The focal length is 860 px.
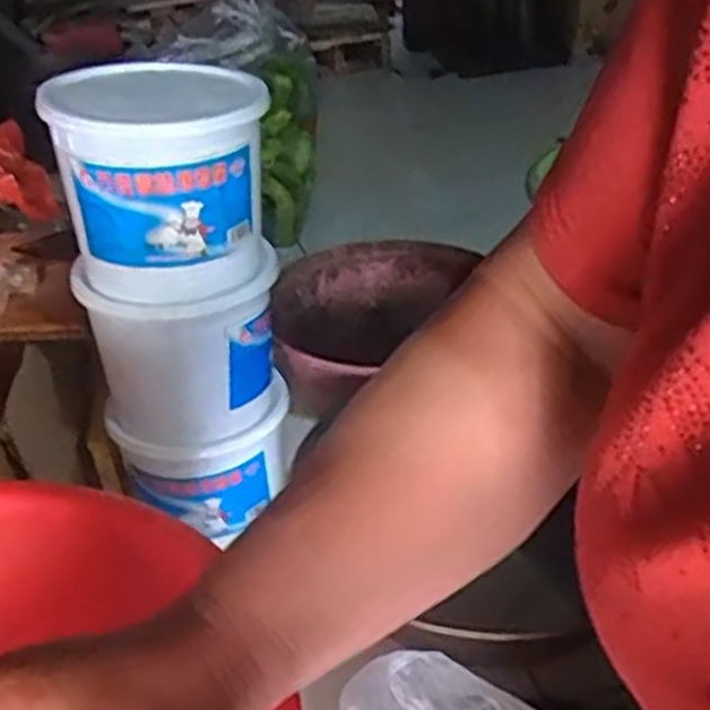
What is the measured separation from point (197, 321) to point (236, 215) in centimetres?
10.1

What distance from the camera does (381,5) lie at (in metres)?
2.669

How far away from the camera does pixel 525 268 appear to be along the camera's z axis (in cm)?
34.6

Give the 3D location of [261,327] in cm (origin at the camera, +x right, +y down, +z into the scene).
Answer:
(-9.0, -2.7, 82.9)

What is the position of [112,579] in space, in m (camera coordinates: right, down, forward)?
(-0.152, 0.140, 0.528)

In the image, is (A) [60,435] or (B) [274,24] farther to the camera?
(B) [274,24]

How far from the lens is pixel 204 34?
5.658ft

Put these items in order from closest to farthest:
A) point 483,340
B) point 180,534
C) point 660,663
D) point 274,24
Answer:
point 660,663 < point 483,340 < point 180,534 < point 274,24

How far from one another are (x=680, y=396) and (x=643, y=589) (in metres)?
0.055

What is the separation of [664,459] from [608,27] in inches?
104.74

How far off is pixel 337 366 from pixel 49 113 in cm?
48.2

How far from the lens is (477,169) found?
8.460 ft

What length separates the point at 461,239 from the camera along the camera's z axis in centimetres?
252.7

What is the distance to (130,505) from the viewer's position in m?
0.490

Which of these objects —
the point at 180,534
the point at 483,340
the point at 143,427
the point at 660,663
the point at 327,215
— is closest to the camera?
the point at 660,663

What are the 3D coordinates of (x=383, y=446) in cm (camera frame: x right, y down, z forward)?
(1.1, 3.5, 32.4)

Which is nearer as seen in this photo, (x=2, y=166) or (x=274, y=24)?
(x=2, y=166)

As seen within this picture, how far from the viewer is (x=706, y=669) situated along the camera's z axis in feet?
0.725

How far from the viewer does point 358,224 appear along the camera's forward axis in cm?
256.8

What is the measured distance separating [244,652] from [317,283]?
1.032 meters

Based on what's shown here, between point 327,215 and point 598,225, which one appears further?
point 327,215

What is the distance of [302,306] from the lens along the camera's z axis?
1279mm
